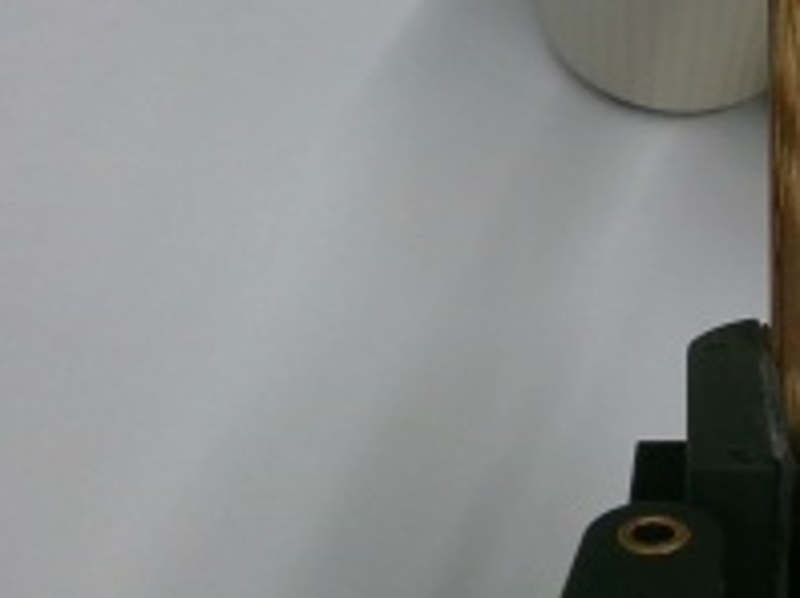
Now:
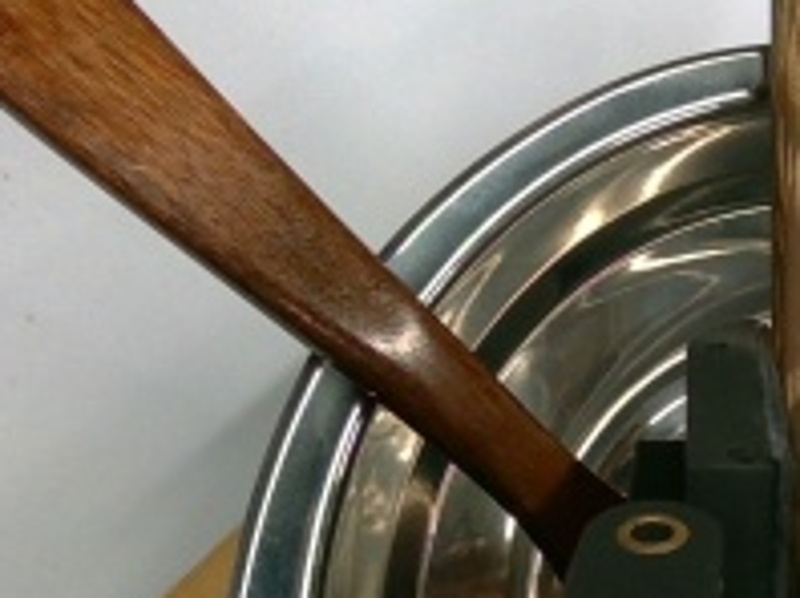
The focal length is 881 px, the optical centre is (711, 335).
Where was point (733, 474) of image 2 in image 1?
on the gripper
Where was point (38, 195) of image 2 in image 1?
out of view
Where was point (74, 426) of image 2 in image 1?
out of view
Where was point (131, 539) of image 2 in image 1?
out of view
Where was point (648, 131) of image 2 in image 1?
out of view
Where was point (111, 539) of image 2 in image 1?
out of view
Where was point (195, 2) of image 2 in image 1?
out of view
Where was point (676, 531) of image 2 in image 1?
on the gripper
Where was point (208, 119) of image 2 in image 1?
out of view
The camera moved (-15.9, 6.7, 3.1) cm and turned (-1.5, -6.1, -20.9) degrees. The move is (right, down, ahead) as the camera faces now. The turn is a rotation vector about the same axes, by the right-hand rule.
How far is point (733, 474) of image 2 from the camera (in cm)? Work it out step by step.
In image 1: it moves with the camera, so can't triangulate
Estimated depth ≈ 7.7 cm
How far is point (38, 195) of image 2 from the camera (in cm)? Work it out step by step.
In image 1: out of view, so can't triangulate
Estimated depth ≈ 14.1 cm
